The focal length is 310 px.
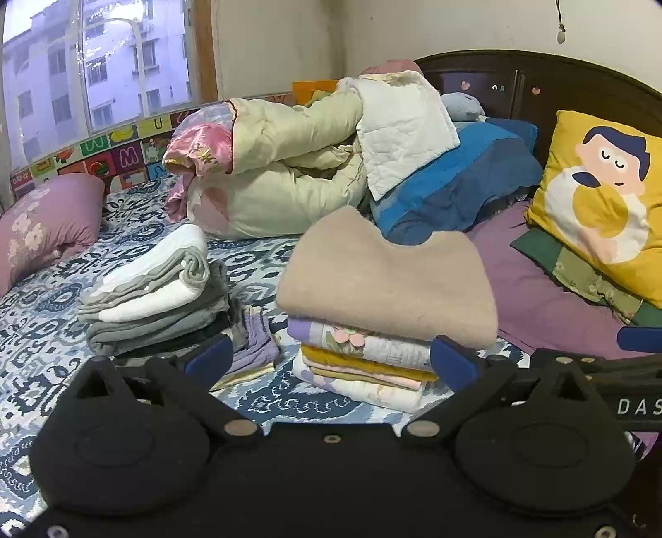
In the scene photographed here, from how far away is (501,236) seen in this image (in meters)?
0.584

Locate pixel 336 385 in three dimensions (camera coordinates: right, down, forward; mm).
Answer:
(4, 168, 420)

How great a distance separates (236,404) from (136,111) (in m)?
1.573

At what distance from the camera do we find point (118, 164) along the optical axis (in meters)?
1.258

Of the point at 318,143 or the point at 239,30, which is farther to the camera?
the point at 239,30

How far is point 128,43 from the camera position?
3.319 feet

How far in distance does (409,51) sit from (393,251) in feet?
3.813

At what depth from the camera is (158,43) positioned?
111.2 cm

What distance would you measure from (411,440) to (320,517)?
0.087 ft

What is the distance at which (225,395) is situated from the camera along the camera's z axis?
0.438 meters

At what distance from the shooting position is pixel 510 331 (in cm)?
48.9

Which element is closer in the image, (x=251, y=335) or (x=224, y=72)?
(x=251, y=335)

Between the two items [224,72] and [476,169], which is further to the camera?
[224,72]

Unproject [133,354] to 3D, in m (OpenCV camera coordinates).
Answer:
(-0.310, 0.136, 0.394)

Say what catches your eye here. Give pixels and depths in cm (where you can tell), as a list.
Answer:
- bed (50, 331)
- cream quilted jacket (290, 166): 74.6 cm

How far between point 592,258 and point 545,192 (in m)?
0.175

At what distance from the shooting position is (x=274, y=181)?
71.1 cm

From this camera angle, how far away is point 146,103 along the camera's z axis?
48.11 inches
